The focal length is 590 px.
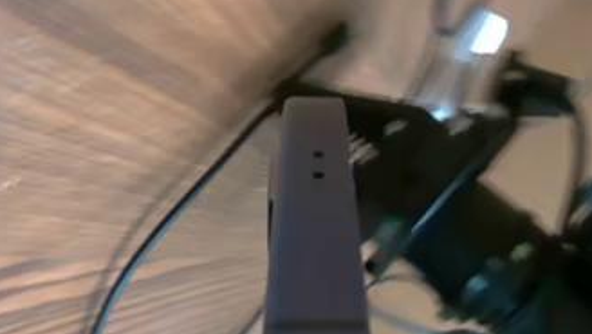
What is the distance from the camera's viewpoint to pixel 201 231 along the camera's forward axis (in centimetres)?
33.3

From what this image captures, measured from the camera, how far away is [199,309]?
38.9 cm

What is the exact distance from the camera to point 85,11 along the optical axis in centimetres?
19.0

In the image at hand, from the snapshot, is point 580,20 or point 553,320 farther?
point 580,20

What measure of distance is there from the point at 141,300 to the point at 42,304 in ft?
0.250

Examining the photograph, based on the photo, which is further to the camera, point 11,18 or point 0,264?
point 0,264

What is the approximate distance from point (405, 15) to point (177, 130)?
0.728 feet

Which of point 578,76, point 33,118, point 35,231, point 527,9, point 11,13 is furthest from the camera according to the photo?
point 578,76

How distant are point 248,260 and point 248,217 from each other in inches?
2.09

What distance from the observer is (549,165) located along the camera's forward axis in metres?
0.902

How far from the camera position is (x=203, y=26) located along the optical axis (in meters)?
0.241

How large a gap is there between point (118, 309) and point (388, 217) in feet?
0.490

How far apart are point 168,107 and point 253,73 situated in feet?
0.187

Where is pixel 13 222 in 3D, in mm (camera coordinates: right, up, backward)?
(-99, -20, -208)

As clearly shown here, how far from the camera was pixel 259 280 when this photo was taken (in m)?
0.456

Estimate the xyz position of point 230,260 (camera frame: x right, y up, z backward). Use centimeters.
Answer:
(-4.4, -6.3, -38.8)

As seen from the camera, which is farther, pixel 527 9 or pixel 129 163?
pixel 527 9

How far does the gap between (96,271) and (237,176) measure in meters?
0.100

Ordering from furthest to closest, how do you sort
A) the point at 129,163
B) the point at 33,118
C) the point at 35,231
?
1. the point at 129,163
2. the point at 35,231
3. the point at 33,118

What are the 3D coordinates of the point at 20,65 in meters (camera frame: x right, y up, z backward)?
(-0.082, 0.030, -0.180)

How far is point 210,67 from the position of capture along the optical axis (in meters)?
0.260

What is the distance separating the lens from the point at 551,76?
0.305 m

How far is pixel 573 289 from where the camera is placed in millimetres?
249
